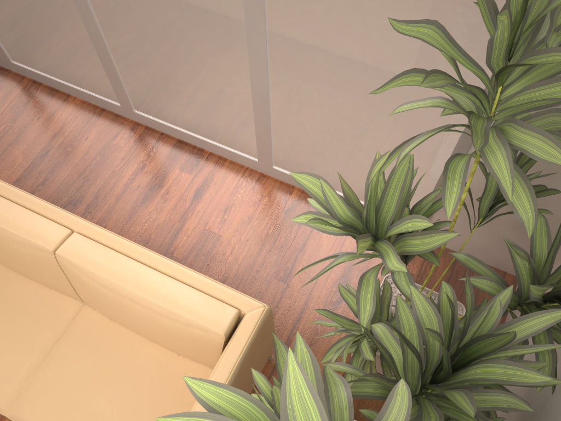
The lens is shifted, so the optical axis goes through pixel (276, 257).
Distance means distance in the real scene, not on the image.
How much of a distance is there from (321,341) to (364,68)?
1403 mm

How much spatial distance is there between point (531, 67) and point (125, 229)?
2384mm

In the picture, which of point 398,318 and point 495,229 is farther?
point 495,229

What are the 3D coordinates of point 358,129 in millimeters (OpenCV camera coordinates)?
(391, -616, 2330)

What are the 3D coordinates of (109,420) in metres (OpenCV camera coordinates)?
(-0.72, 0.70, 2.08)

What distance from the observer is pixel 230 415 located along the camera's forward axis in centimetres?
82

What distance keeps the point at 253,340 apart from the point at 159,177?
1.64 metres

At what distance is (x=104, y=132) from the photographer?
3.26 metres

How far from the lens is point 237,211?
2993mm

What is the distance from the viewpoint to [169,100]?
2.87m

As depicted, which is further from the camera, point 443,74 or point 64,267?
point 64,267

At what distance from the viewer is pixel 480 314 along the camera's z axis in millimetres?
1295

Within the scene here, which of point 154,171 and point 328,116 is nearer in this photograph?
point 328,116

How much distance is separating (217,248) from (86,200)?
913 millimetres

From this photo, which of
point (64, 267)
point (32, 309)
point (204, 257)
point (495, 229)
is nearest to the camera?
point (64, 267)

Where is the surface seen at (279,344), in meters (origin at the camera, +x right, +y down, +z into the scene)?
(0.00, 0.17, 0.97)

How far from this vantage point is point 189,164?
3141 millimetres

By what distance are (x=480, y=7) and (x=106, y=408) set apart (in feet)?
6.54

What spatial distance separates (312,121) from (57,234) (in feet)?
4.31

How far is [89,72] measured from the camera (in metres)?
3.02

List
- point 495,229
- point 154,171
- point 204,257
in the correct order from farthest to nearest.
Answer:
1. point 154,171
2. point 204,257
3. point 495,229

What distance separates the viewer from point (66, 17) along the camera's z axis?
264 centimetres

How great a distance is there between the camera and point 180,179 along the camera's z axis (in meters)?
3.09
